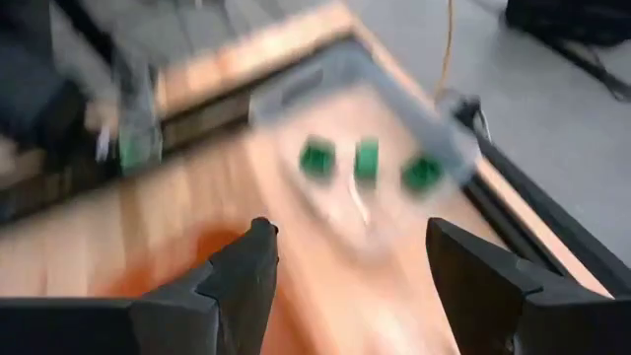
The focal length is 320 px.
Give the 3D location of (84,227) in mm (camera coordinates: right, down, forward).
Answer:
(-284, 58, 381)

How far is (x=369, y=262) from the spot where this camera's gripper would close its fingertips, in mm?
218

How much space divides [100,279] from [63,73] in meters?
0.218

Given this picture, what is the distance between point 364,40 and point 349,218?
0.280 m

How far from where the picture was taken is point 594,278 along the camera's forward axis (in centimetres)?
27.6

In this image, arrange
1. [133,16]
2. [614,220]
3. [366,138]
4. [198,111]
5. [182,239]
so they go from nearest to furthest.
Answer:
[182,239], [366,138], [198,111], [614,220], [133,16]

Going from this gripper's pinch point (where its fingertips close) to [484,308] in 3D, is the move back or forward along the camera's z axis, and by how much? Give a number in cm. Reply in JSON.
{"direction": "back", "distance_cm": 3.6}

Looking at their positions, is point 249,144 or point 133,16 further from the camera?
point 133,16

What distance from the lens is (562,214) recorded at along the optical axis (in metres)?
0.576

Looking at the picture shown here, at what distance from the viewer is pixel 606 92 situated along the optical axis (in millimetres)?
1419

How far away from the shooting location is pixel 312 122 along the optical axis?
413 millimetres

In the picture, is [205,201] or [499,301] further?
[205,201]

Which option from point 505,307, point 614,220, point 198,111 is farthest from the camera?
point 614,220

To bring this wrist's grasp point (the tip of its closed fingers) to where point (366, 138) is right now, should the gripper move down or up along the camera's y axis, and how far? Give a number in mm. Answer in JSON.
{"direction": "up", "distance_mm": 68}

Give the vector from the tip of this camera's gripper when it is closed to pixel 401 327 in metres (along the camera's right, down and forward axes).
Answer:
(0.062, 0.113, 0.172)

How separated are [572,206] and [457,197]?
1167mm

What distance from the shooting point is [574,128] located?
134.8 cm

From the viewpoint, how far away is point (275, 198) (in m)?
0.365

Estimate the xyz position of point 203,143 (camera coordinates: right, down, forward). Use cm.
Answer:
(-15.2, -4.7, 41.9)

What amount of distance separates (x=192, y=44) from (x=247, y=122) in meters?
1.569

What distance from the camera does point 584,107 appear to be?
1.394 metres

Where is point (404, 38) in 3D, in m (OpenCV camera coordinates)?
(0.475, -0.782, 1.770)

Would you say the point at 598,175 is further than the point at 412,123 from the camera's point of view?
Yes

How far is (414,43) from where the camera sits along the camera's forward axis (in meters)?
1.736

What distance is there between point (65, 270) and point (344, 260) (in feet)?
1.029

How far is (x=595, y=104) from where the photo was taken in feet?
4.585

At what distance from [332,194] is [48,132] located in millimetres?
294
